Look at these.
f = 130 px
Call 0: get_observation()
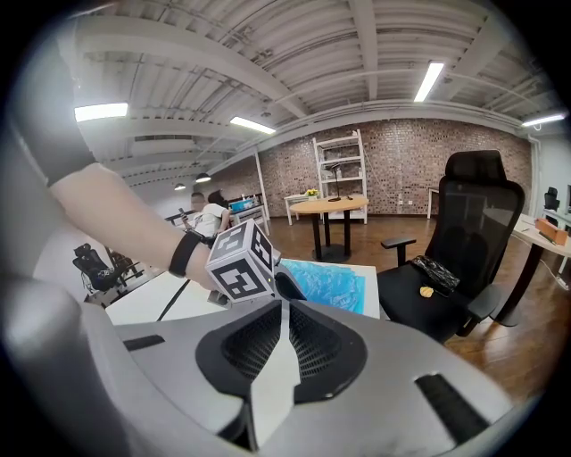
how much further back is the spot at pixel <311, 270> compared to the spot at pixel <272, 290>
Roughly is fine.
0.2 meters.
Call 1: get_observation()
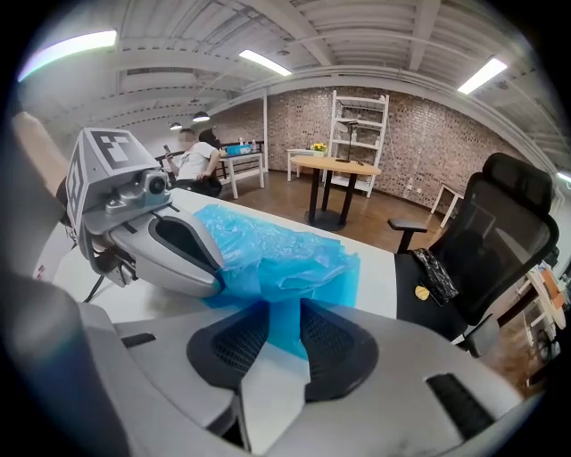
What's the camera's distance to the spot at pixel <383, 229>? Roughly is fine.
1.6 meters.
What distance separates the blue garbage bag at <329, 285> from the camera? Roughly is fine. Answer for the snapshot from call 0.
0.3 meters.
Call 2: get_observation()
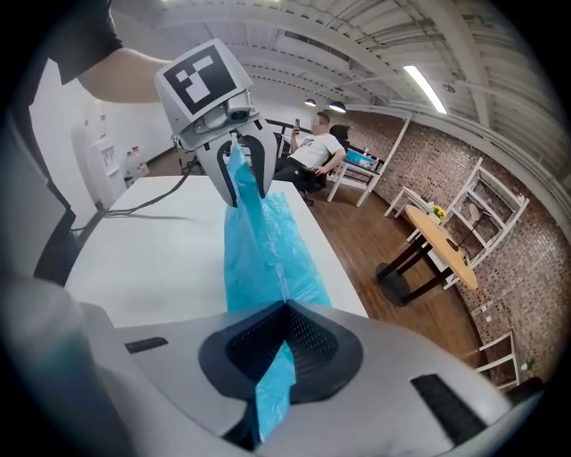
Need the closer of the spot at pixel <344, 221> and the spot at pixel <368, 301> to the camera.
The spot at pixel <368, 301>.
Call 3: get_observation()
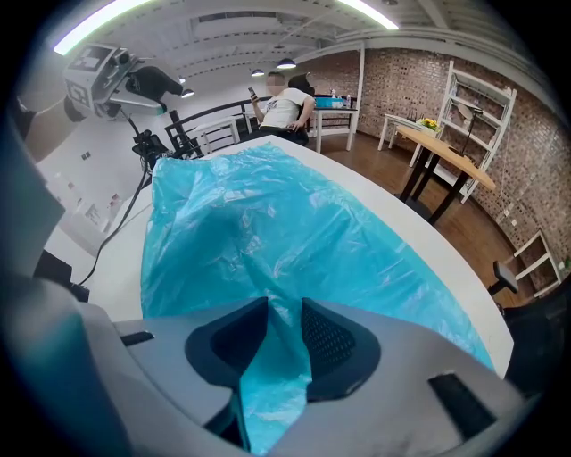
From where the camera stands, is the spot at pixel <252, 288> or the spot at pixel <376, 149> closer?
The spot at pixel <252, 288>.
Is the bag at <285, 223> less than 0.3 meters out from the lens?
Yes.
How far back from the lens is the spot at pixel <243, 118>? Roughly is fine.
2.0 meters.
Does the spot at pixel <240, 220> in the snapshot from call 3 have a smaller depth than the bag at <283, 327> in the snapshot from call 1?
No.
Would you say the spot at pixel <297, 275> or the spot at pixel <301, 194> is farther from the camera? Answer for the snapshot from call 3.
The spot at pixel <301, 194>.
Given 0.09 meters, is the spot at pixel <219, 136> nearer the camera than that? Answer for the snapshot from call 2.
No.
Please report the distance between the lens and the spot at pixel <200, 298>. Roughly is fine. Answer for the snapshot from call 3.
0.1 meters.
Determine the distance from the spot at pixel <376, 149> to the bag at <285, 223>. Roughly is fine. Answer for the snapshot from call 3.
3.3 meters.
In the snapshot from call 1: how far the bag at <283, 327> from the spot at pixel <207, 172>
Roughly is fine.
1.5 meters.
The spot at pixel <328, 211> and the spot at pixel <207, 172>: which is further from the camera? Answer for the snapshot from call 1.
The spot at pixel <328, 211>.
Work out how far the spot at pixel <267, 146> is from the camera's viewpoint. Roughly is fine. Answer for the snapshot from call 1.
3.7 meters.
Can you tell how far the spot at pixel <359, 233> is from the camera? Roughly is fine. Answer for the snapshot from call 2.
1.8 meters.
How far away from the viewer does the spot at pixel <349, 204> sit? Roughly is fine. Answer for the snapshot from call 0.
1.3 meters.
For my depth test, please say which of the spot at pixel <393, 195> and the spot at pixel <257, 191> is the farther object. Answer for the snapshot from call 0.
The spot at pixel <257, 191>.
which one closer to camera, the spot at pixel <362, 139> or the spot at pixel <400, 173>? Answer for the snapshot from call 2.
The spot at pixel <400, 173>.
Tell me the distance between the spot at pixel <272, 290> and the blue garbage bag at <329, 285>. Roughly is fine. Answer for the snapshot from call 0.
0.2 meters.
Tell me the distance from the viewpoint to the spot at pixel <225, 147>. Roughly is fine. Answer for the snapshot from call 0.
3.8 meters.
